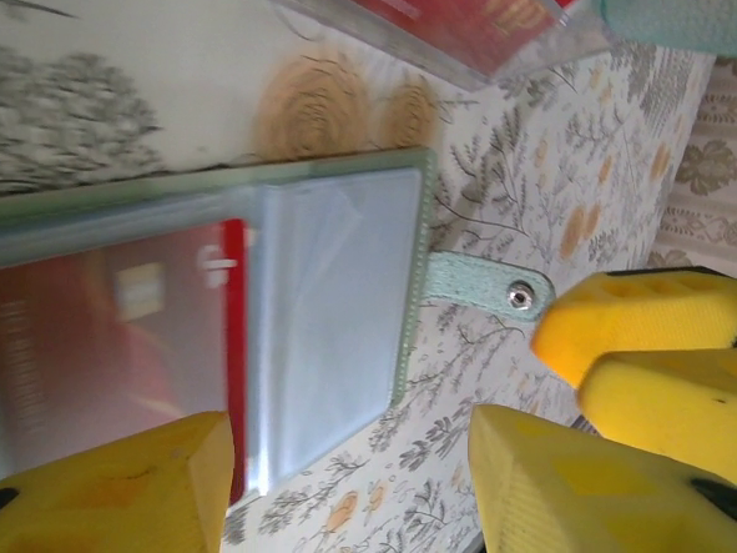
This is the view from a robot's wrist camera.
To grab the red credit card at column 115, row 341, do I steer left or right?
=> left
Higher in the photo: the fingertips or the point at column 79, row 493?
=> the fingertips
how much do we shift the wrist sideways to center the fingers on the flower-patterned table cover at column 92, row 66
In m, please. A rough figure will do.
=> 0.05 meters to the left
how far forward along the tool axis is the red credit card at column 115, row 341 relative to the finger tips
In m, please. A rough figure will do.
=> 0.01 meters
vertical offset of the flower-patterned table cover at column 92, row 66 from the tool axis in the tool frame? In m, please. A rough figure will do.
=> 0.06 meters up
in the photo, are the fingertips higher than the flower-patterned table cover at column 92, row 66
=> no
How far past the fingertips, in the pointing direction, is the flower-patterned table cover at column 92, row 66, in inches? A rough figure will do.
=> 1 inch
